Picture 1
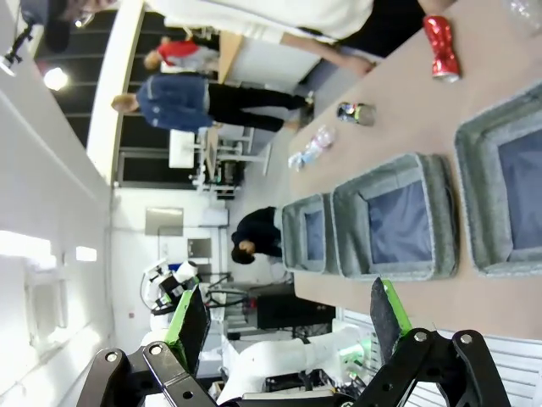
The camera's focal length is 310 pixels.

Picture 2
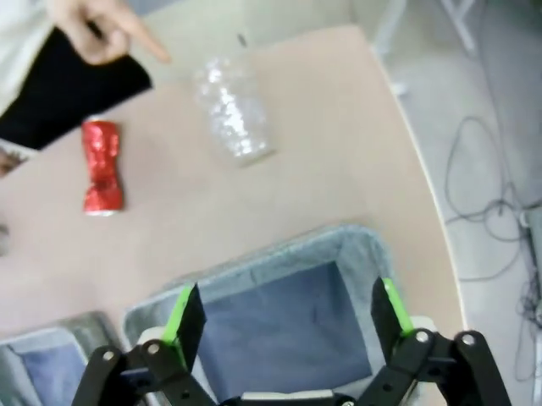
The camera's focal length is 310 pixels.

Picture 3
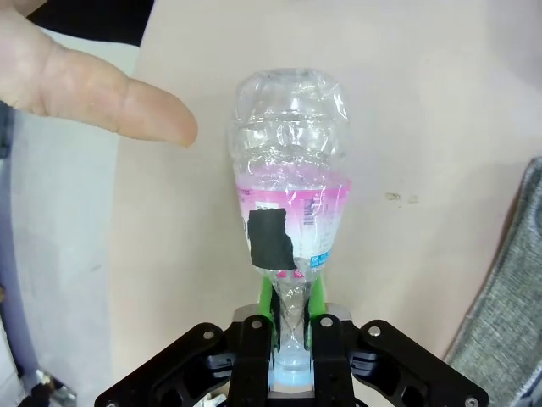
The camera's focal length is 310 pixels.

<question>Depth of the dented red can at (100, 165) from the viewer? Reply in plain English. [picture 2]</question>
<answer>The depth of the dented red can at (100, 165) is 35cm.</answer>
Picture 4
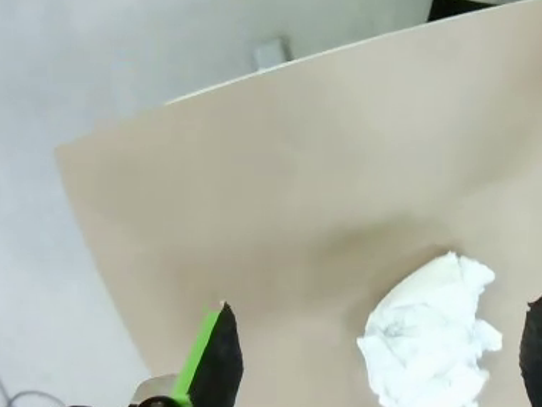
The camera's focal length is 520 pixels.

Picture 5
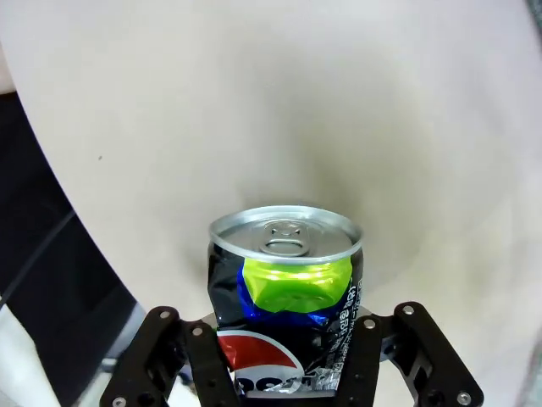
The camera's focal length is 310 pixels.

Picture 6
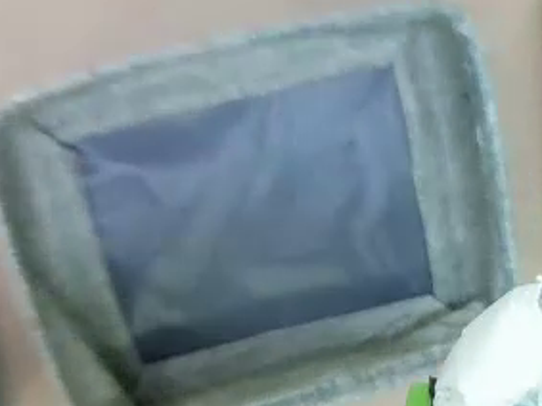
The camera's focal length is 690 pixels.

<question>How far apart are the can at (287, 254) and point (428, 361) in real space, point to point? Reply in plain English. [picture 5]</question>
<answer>Taking depth into account, the can at (287, 254) and point (428, 361) are 6cm apart.</answer>
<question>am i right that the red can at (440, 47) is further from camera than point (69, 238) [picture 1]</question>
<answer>no</answer>
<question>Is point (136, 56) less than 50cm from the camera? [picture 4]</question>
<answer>no</answer>
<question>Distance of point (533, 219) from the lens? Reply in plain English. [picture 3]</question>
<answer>Relative to the camera, point (533, 219) sits at a depth of 15cm.</answer>
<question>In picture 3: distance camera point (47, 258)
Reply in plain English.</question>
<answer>The camera depth at point (47, 258) is 116cm.</answer>
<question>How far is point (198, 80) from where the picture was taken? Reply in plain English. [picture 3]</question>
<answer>The camera sees point (198, 80) at a depth of 16cm.</answer>
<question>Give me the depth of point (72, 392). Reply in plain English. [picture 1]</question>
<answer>Looking through the camera, point (72, 392) is about 262cm away.</answer>
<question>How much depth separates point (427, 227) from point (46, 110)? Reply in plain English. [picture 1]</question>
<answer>The depth gap between point (427, 227) and the farther point (46, 110) is 200cm.</answer>
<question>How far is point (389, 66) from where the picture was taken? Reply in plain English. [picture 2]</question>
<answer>Point (389, 66) has a depth from the camera of 128cm.</answer>
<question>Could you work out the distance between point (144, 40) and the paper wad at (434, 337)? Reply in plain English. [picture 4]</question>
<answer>The distance from point (144, 40) to the paper wad at (434, 337) is 98cm.</answer>
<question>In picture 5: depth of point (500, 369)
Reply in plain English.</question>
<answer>Point (500, 369) lies at roughly 17cm from the camera.</answer>
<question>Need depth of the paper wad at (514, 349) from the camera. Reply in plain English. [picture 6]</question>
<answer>The paper wad at (514, 349) sits 12cm from the camera.</answer>
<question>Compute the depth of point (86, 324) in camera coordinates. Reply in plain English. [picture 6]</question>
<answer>In camera coordinates, point (86, 324) has a depth of 44cm.</answer>
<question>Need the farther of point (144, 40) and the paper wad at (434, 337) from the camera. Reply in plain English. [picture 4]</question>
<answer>From the camera's viewpoint, the farther of point (144, 40) and the paper wad at (434, 337) is point (144, 40).</answer>
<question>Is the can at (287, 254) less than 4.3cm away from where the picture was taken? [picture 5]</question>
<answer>no</answer>
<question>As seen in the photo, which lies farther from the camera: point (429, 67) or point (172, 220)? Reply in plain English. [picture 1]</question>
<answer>Of point (429, 67) and point (172, 220), the more remote from the camera is point (172, 220).</answer>
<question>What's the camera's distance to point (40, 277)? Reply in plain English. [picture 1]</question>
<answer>The z-distance from the camera to point (40, 277) is 245cm.</answer>
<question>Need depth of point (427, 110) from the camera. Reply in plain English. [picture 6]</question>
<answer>Along the camera's viewing axis, point (427, 110) is 44cm out.</answer>
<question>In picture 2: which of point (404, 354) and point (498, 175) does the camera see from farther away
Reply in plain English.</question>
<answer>Between point (404, 354) and point (498, 175), the object deeper in the scene is point (498, 175).</answer>
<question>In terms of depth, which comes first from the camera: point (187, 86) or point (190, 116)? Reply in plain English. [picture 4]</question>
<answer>From the camera's viewpoint, the closer of point (187, 86) and point (190, 116) is point (190, 116).</answer>
